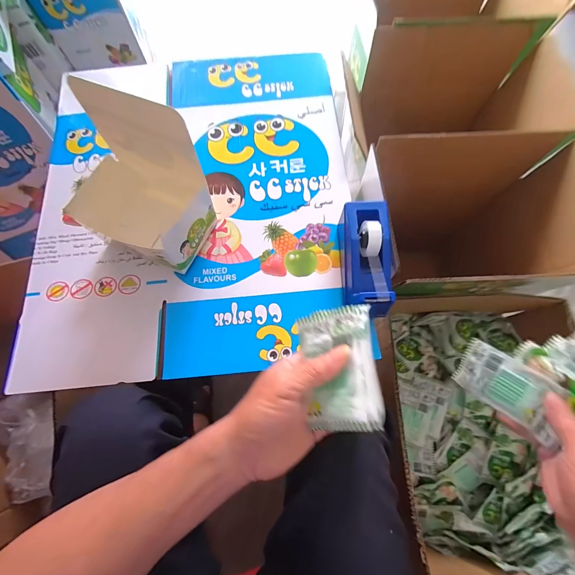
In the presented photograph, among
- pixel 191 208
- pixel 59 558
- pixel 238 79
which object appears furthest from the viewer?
pixel 238 79

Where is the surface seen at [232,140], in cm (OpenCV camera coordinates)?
(-10.0, -26.4, 53.6)

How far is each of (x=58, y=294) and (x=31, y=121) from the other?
0.579m

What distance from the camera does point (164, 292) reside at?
0.443 metres

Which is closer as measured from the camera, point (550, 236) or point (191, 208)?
point (191, 208)

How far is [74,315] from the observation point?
0.454 metres

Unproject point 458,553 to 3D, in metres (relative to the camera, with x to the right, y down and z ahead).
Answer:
(0.289, 0.451, 0.504)

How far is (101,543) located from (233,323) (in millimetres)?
254

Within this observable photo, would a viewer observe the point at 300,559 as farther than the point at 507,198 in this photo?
No

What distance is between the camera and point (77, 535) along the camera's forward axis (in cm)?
23.7

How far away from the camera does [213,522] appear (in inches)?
27.63

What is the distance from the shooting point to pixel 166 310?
438mm

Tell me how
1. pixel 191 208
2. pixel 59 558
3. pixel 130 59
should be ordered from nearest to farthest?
pixel 59 558 → pixel 191 208 → pixel 130 59

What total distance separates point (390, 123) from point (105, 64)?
3.798 feet

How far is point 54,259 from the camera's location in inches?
18.62

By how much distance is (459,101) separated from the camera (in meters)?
0.654

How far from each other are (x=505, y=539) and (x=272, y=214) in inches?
26.76

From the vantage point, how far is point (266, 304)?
17.21 inches

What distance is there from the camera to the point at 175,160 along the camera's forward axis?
376mm

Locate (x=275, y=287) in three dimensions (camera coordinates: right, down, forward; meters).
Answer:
(-0.018, 0.000, 0.446)

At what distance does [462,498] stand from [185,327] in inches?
22.18

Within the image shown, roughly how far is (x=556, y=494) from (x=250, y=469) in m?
0.320

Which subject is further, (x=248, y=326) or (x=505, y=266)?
(x=505, y=266)
